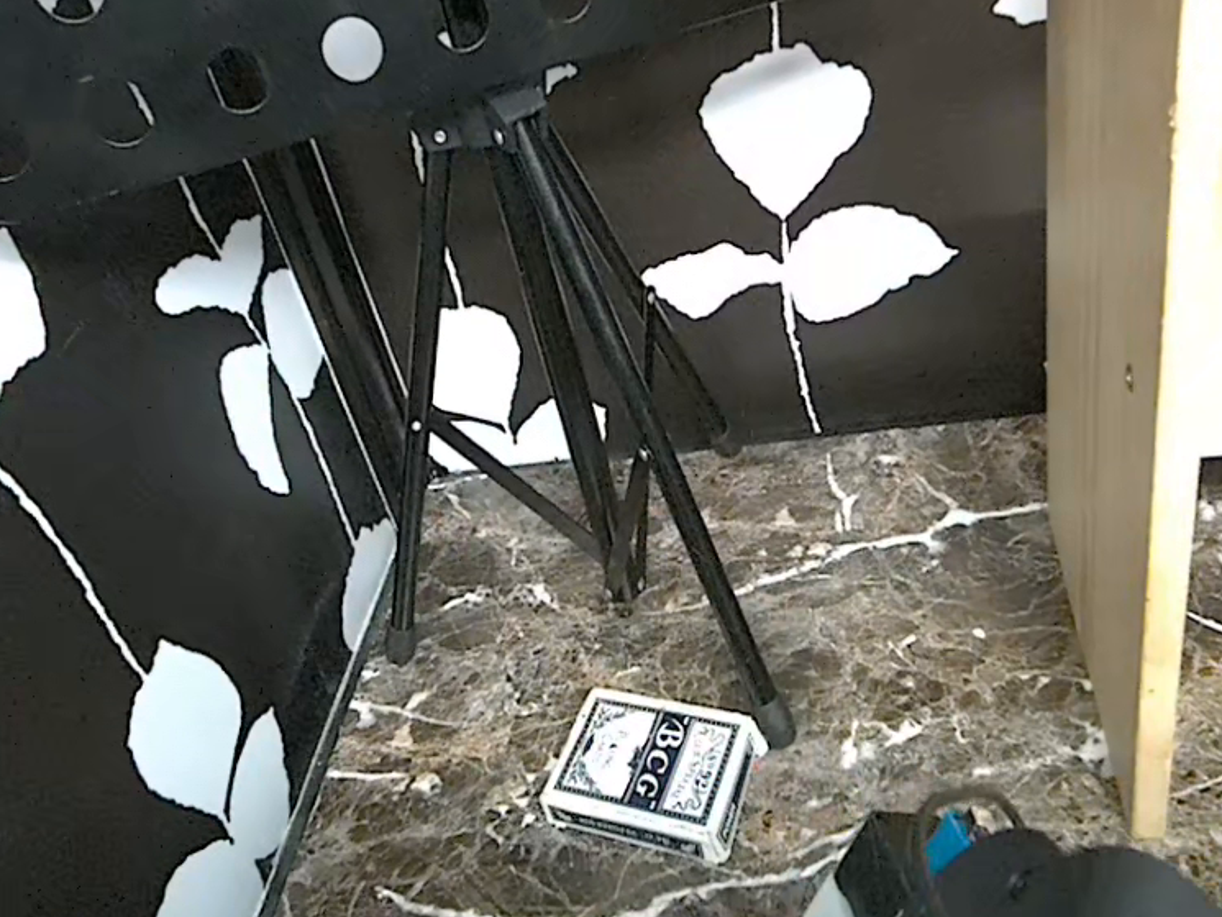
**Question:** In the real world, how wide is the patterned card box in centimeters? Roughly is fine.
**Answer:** 9 cm

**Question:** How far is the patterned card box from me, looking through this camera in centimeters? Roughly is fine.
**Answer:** 53 cm

